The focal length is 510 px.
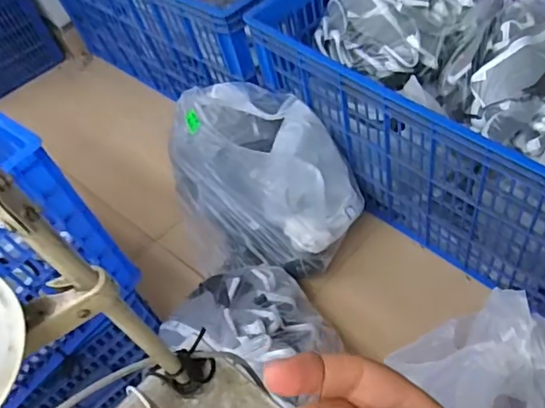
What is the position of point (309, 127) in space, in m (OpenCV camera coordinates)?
(0.102, -0.189, 1.301)

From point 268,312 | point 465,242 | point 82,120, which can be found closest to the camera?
point 268,312

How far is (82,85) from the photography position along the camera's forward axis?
2.219m

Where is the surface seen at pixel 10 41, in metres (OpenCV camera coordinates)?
(-0.900, -0.569, 2.085)

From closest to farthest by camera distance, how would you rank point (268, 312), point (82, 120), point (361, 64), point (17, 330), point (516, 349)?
1. point (17, 330)
2. point (516, 349)
3. point (268, 312)
4. point (361, 64)
5. point (82, 120)

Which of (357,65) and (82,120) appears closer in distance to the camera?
(357,65)

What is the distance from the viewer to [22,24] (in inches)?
81.71

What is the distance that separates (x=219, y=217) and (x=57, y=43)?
120.3 cm

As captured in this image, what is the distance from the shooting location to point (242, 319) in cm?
106.0

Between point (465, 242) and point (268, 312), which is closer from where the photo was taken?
point (268, 312)

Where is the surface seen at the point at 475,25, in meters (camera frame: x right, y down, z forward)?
(0.532, -0.464, 1.289)

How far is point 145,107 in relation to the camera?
219.8 centimetres

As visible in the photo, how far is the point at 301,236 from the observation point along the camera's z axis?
1.232m

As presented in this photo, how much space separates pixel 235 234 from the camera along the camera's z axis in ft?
4.486

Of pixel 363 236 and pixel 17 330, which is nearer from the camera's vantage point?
pixel 17 330

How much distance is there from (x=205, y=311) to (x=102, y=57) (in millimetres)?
1402

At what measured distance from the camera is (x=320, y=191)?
128.0cm

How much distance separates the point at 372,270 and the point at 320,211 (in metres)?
0.290

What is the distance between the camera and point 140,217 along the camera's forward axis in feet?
7.503

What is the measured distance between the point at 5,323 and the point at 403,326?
1219 millimetres

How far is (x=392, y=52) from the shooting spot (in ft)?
4.414

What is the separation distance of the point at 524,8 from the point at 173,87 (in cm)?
118.4

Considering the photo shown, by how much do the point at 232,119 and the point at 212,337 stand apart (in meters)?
0.568
